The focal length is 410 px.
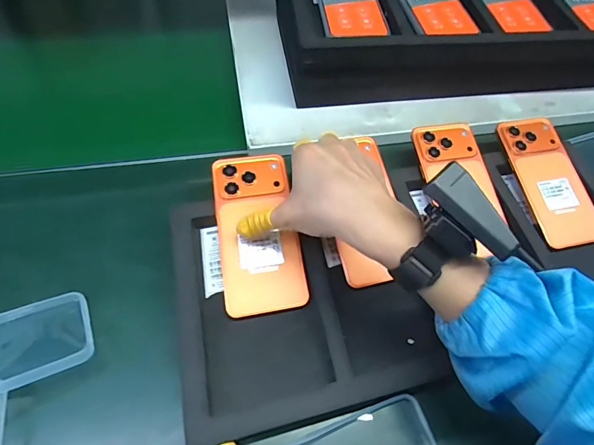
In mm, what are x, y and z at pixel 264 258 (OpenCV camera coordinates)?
(-30, 34, 396)

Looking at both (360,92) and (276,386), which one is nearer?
(276,386)

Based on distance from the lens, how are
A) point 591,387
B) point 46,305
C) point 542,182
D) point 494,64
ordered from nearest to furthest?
point 591,387 < point 46,305 < point 542,182 < point 494,64

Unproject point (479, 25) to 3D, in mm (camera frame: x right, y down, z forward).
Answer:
(235, -254, 494)

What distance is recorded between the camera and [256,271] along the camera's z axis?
15.37 inches

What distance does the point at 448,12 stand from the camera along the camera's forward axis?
0.511 m

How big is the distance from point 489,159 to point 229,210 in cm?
30.4

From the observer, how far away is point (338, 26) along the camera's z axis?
1.587 ft

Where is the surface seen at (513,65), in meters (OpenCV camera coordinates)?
(0.281, -0.204, 0.498)

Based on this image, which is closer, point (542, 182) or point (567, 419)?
point (567, 419)

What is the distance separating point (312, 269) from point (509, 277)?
0.594 ft

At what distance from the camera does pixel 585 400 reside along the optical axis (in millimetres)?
231

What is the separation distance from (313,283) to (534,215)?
0.262 meters

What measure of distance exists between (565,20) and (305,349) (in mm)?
535

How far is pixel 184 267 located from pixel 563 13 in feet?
1.903

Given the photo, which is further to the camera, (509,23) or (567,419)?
(509,23)

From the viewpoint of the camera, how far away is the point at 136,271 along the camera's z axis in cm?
42.3

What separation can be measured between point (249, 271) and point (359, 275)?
10.4 cm

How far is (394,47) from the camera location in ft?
1.549

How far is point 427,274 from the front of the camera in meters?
0.273

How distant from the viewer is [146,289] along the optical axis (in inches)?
16.25

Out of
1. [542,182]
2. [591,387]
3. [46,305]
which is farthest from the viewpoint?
[542,182]

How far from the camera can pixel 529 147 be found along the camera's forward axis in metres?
0.463
